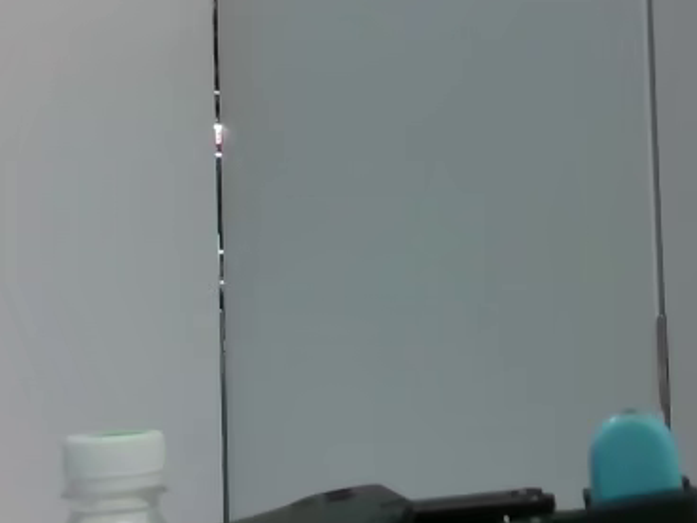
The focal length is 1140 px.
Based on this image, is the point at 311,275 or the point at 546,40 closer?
the point at 546,40

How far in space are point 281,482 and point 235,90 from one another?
11.44 inches

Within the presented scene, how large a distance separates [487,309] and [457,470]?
0.324 feet

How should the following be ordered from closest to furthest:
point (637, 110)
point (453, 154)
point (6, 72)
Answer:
1. point (637, 110)
2. point (453, 154)
3. point (6, 72)

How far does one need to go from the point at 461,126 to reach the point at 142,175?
26.8 cm

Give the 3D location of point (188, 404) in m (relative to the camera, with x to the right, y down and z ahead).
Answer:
(-0.117, 0.105, 0.850)

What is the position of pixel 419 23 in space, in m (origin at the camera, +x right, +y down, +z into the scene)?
(0.044, -0.148, 0.709)

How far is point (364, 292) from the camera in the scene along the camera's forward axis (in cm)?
74.4

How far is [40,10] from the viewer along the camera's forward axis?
800 millimetres

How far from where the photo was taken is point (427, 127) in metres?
0.703

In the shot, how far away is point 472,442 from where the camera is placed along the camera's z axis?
2.187ft

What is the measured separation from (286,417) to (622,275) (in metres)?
0.307

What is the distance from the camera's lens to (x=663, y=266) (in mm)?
565

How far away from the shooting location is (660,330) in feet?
1.858

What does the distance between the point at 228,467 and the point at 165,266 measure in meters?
0.157

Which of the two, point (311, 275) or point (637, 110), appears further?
point (311, 275)

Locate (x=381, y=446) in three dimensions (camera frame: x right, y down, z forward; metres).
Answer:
(0.021, 0.117, 0.728)

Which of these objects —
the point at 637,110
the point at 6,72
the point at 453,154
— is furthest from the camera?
the point at 6,72

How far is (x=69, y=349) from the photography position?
0.798m

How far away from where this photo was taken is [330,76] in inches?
30.60

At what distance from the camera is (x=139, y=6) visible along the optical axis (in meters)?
0.845

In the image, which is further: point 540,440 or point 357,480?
point 357,480

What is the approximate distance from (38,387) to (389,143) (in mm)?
287
